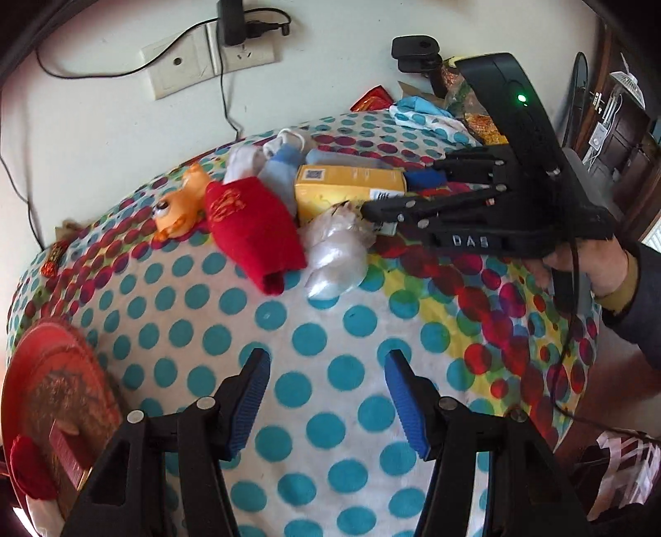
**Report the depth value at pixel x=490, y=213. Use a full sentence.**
The depth of pixel x=490, y=213 is 0.110 m.

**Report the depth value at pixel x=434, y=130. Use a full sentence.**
The depth of pixel x=434, y=130 is 0.310 m.

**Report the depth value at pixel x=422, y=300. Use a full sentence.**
The depth of pixel x=422, y=300 is 0.183 m.

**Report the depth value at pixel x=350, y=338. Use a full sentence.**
The depth of pixel x=350, y=338 is 0.170 m.

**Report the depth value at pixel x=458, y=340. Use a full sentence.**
The depth of pixel x=458, y=340 is 0.165 m.

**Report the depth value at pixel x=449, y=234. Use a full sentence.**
The depth of pixel x=449, y=234 is 0.123 m.

